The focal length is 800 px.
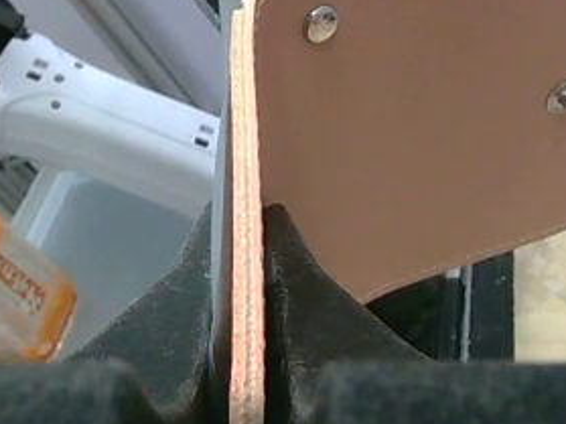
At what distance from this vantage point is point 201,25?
2.562ft

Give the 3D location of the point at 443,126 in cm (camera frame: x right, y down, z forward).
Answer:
(3.2, -1.7, 15.9)

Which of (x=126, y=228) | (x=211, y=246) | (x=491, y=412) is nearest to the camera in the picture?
(x=491, y=412)

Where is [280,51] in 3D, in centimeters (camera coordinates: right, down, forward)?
(0.0, -2.7, 13.2)

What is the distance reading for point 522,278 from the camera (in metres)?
0.552

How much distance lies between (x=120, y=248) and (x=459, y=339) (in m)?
0.404

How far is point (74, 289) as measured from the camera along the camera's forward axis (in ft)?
2.598

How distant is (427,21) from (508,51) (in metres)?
0.021

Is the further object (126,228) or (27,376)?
(126,228)

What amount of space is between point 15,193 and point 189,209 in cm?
91.2

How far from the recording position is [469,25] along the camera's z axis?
0.141 meters

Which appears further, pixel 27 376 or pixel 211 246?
pixel 211 246

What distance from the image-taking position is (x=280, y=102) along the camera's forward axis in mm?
140

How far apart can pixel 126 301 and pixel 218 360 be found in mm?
699

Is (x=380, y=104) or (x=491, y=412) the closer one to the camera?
(x=491, y=412)

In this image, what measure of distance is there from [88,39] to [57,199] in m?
0.261

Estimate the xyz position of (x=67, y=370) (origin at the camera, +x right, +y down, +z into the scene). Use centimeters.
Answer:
(-0.9, 0.7, 3.4)

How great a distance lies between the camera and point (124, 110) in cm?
45.5

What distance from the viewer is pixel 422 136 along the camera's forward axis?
0.159 metres

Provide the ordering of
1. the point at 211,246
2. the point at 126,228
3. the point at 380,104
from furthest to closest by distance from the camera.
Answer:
the point at 126,228, the point at 380,104, the point at 211,246

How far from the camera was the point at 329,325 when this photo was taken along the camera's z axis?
0.090m

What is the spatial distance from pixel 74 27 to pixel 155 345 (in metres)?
0.741

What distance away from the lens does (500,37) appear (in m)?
0.145
